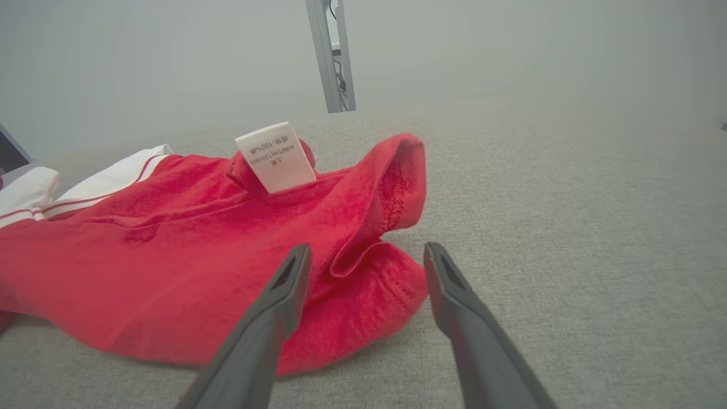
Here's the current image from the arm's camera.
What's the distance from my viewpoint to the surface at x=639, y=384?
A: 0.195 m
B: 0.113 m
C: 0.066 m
B
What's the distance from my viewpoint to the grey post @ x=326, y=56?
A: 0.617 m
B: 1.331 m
A
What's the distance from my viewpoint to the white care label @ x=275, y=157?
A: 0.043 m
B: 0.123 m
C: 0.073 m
B
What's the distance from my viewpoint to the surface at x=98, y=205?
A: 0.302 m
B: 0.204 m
B
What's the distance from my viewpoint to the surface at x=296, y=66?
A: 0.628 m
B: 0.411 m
A
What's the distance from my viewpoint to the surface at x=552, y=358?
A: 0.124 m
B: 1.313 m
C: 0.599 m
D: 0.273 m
A
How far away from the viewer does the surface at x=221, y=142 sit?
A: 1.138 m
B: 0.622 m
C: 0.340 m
C
